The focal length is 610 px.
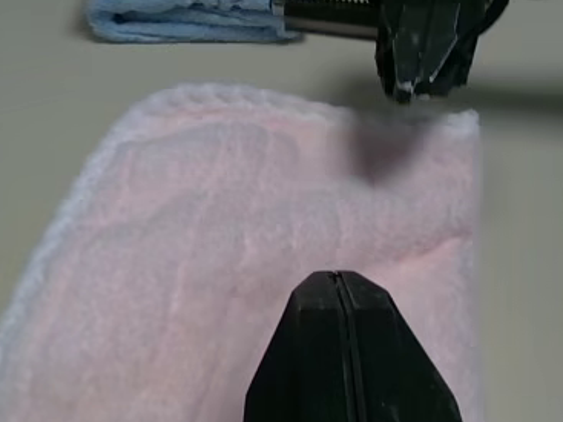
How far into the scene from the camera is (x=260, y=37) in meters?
0.44

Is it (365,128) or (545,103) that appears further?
(545,103)

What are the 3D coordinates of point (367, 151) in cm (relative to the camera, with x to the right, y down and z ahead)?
(3.1, -2.1, 22.0)

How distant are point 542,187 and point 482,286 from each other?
0.261 feet

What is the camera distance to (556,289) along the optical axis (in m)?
0.24

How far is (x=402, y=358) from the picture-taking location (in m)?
0.09

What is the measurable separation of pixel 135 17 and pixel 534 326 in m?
0.35

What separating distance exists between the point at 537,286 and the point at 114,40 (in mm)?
346

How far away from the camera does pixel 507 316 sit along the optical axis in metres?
0.23

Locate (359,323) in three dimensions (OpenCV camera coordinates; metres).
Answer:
(0.013, 0.018, 0.097)

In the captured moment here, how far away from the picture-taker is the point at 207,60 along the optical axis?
0.42m

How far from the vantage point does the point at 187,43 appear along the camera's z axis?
0.45 m

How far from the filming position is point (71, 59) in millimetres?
429

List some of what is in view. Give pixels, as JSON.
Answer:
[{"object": "pink cloth", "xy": [186, 316]}]

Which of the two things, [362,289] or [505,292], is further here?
[505,292]

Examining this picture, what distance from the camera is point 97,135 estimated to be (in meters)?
0.34

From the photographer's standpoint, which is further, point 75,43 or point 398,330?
point 75,43

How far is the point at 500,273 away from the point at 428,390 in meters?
0.17
